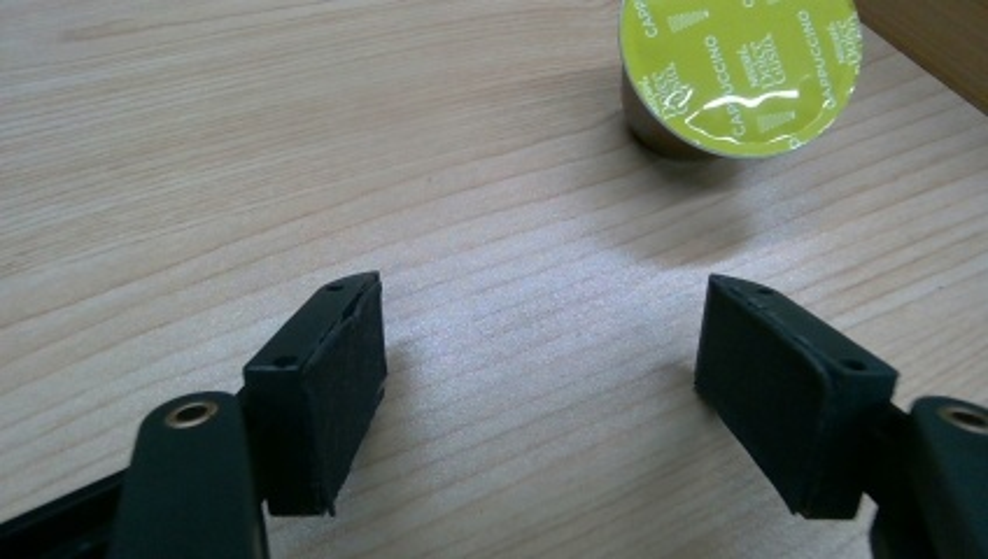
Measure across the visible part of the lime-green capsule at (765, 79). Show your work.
Actual size ~ 5.0 cm
Edge pixels: (623, 79), (856, 79)
Size in the image = 856 - 623 = 233 px
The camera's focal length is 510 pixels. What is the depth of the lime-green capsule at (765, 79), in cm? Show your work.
Distance from the camera = focal length * actual size / size in the image = 510 * 5.0 / 233 = 10.9 cm
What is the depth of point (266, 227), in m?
0.127
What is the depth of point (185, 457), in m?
0.054
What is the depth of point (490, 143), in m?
0.141
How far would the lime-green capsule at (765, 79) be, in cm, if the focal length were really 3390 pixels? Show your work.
Distance from the camera = focal length * actual size / size in the image = 3390 * 5.0 / 233 = 72.7 cm
